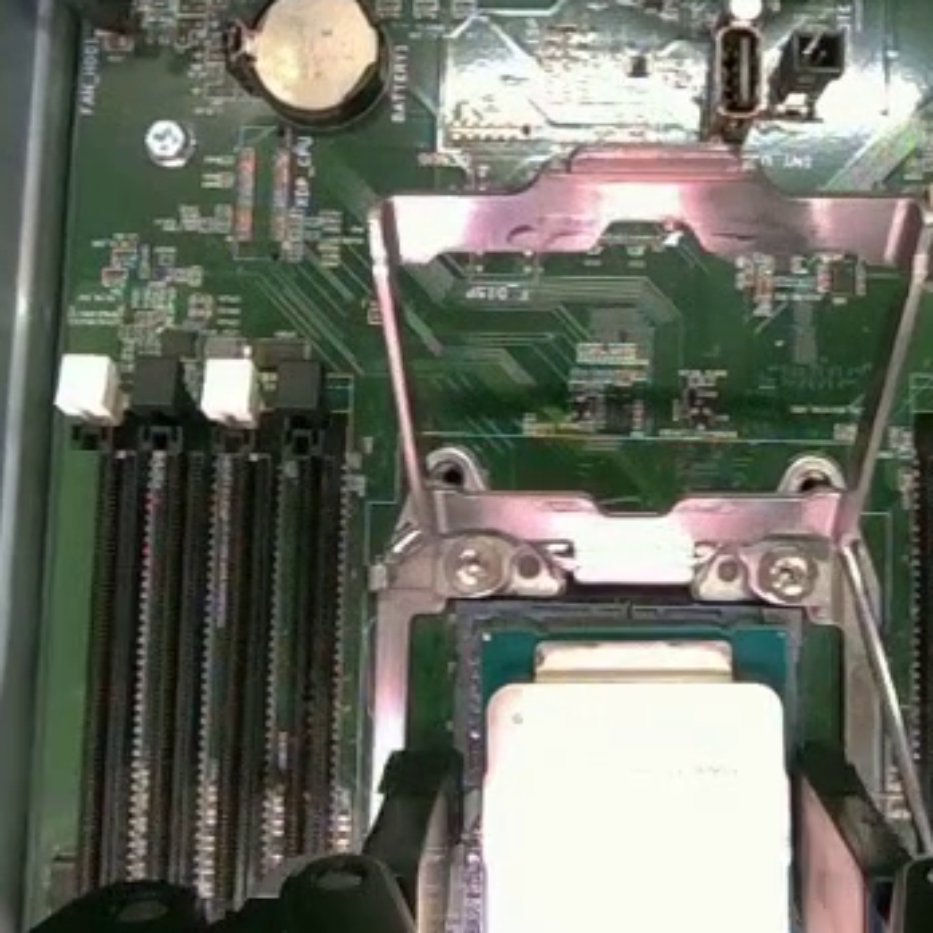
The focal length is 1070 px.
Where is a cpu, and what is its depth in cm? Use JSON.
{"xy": [631, 797], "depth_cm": 14.8}
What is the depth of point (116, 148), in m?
0.17
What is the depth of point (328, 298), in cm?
16.7
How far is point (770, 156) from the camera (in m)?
0.17
